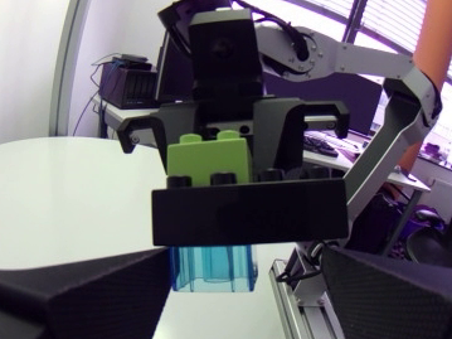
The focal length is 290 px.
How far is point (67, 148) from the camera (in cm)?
74.8
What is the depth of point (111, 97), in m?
1.232
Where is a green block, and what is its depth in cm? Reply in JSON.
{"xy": [200, 156], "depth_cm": 10.6}
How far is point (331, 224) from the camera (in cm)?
8.5
